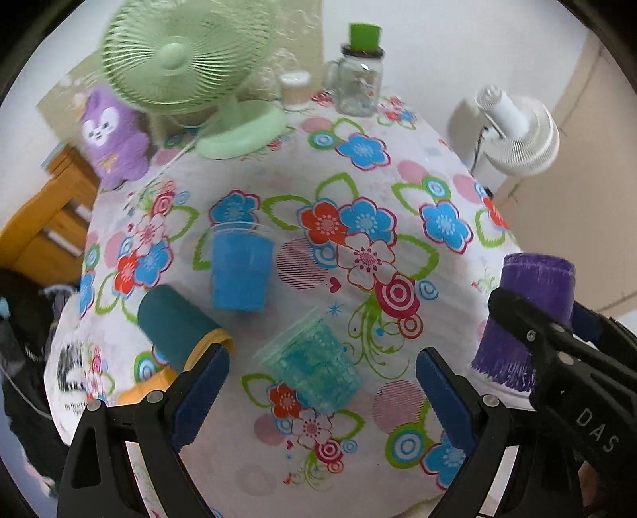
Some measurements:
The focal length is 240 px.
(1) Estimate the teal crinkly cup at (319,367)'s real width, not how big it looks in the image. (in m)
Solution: 0.053 m
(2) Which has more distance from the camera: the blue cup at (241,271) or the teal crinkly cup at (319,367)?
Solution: The blue cup
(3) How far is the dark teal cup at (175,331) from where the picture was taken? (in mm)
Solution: 198 mm
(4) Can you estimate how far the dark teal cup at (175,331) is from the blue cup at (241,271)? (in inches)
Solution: 3.4 in
